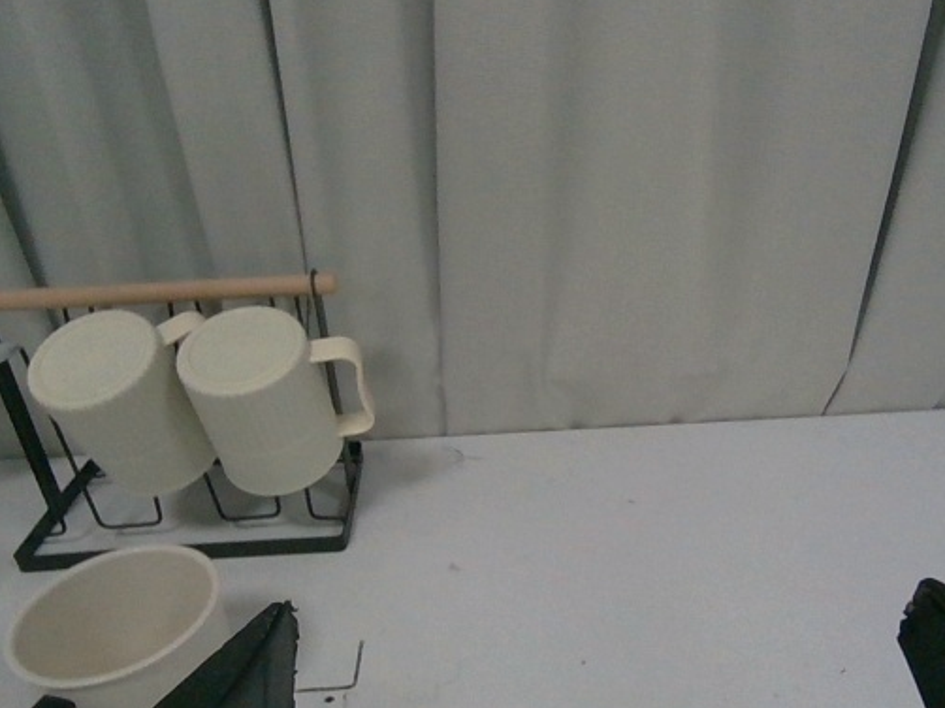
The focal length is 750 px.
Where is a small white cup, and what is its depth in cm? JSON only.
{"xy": [128, 618], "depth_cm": 39.6}
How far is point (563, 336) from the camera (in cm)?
59.5
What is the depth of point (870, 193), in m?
0.530
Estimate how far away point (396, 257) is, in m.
0.541
